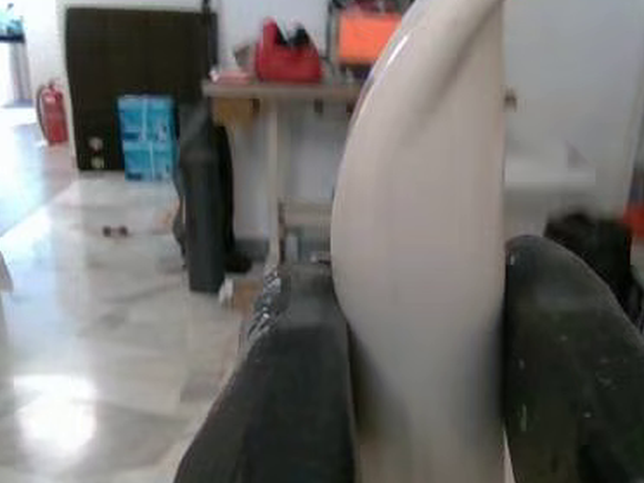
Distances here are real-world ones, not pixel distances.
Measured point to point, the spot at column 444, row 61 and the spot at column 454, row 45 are 0.2 cm apart.
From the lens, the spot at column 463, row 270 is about 7.9 cm away.
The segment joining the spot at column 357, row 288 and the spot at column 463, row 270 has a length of 1.2 cm.
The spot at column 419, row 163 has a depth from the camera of 7.5 cm.
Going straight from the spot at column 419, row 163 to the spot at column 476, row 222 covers 1.0 cm.
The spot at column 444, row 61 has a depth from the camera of 7.1 cm.
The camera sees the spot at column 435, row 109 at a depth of 7.3 cm.
